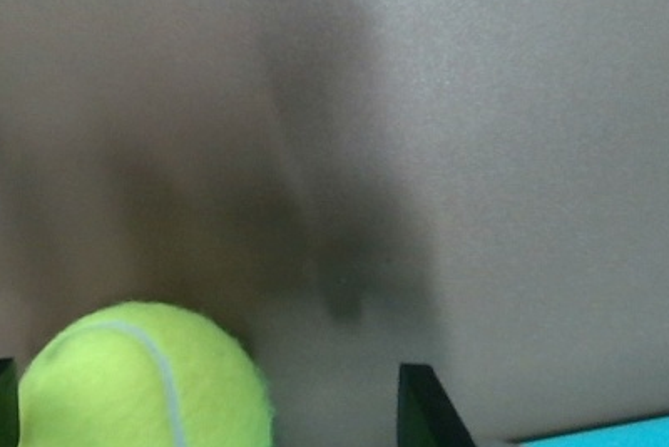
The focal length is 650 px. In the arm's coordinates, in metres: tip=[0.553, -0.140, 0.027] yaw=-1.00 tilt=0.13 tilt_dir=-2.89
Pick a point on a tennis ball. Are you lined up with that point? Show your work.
Tennis ball: pixel (142, 404)
Spot straight below the gripper: (214, 379)
Gap right in the image ≈ -0.015 m
Gap up in the image ≈ 0.003 m
Image right, in the arm's axes = (cos(yaw), sin(yaw)) = (cos(-1.00), sin(-1.00)) = (0.540, -0.841)
Image up, in the arm's axes = (-sin(yaw), cos(yaw)) = (0.841, 0.540)
Move = gap right · image right + gap up · image up = -0.015 · (0.540, -0.841) + 0.003 · (0.841, 0.540) = (-0.006, 0.014) m
Goal = tip + move = (0.553, -0.140) + (-0.006, 0.014) = (0.547, -0.126) m
Length of the move = √((-0.006)² + 0.014²) = 0.015 m
Lined up (within 0.02 m)? 0.015 < 0.02, so yes
